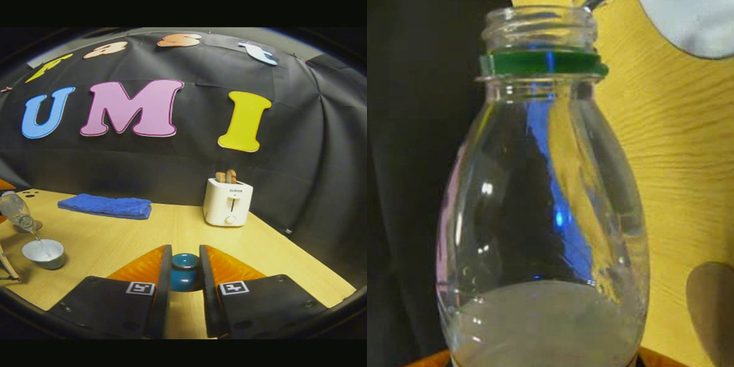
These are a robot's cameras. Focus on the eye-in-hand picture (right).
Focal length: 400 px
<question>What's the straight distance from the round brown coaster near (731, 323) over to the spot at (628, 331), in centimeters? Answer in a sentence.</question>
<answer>A string stretched from the round brown coaster near (731, 323) to the spot at (628, 331) would measure 11.1 centimeters.</answer>
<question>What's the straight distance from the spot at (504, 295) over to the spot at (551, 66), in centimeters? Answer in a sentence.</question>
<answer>A string stretched from the spot at (504, 295) to the spot at (551, 66) would measure 6.2 centimeters.</answer>
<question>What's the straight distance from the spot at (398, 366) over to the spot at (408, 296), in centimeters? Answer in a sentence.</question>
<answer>A string stretched from the spot at (398, 366) to the spot at (408, 296) would measure 11.8 centimeters.</answer>
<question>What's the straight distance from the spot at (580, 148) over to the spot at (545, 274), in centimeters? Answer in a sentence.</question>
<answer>A string stretched from the spot at (580, 148) to the spot at (545, 274) would measure 3.4 centimeters.</answer>
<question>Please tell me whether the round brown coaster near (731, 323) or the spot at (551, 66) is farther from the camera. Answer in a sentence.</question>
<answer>Between the round brown coaster near (731, 323) and the spot at (551, 66), the one lying at greater depth is the round brown coaster near (731, 323).</answer>
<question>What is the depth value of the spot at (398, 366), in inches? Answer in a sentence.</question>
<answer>In this image, the depth of the spot at (398, 366) is roughly 17.8 inches.</answer>
